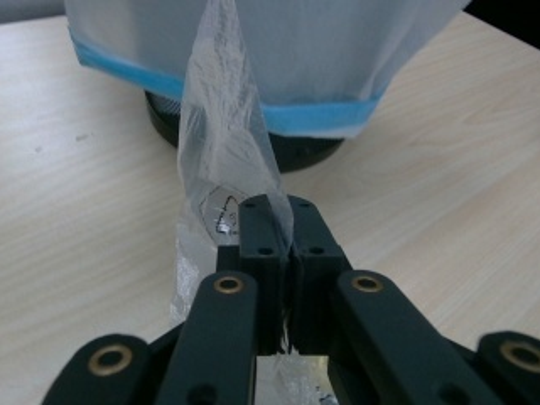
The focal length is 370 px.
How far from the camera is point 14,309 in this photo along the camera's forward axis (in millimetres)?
191

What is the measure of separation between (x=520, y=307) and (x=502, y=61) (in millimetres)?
392

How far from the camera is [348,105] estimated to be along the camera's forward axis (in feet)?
0.73

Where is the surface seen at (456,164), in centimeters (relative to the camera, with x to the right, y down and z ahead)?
(17.1, -3.5, 34.7)

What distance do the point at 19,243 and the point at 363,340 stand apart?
0.23m

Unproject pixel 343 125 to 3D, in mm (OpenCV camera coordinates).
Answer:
(45, -48, 231)

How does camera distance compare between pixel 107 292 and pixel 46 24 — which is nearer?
pixel 107 292

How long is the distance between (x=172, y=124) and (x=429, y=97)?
28.9 centimetres

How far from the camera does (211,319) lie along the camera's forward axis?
6.1 centimetres

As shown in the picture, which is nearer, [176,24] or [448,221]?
[176,24]

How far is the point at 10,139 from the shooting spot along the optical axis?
267mm

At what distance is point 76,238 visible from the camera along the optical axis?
8.83 inches

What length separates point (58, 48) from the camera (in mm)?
354

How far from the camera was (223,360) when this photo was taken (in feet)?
0.17

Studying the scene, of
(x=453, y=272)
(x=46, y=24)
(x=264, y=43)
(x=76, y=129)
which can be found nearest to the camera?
(x=264, y=43)

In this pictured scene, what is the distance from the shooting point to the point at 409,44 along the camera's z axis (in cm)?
20.2

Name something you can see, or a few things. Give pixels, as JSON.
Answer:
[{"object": "clear plastic bag", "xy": [226, 161]}]

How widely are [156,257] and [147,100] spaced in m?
0.14
